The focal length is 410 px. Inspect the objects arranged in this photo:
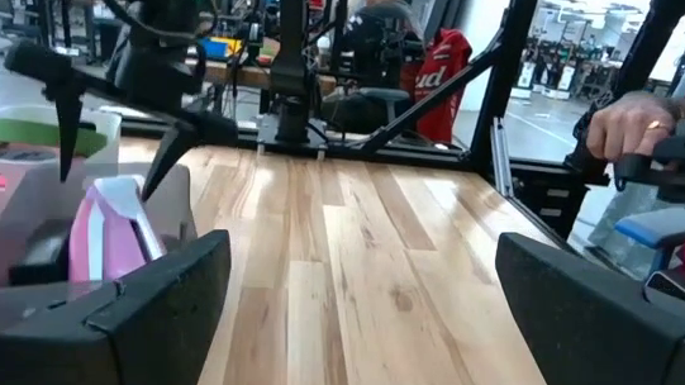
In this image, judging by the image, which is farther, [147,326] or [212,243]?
[212,243]

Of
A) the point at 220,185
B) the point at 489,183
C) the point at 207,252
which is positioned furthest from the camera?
the point at 489,183

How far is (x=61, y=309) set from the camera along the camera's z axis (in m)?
0.06

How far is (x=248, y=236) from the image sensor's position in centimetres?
46.4

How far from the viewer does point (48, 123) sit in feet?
1.49

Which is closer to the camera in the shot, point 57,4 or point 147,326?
point 147,326

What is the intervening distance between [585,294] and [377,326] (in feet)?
0.98

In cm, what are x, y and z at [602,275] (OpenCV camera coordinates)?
(5.0, 1.6, 8.0)

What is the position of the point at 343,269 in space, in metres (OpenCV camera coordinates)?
(0.001, 0.080, 0.433)

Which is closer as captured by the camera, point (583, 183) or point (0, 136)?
point (0, 136)

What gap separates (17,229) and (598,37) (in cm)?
454.3

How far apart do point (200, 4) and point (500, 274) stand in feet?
1.19

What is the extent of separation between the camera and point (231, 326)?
0.33 m

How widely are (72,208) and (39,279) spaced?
0.381ft

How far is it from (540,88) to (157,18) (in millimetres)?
4315

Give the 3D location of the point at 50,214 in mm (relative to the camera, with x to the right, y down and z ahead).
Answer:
(-262, 20, 357)

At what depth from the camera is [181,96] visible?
0.33m

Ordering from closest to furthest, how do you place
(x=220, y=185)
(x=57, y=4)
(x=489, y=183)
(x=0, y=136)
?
(x=0, y=136)
(x=220, y=185)
(x=489, y=183)
(x=57, y=4)

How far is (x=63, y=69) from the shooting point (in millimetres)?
312

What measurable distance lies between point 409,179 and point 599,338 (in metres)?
0.65

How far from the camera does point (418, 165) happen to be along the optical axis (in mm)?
782

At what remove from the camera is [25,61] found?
295mm

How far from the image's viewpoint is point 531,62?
12.990 feet
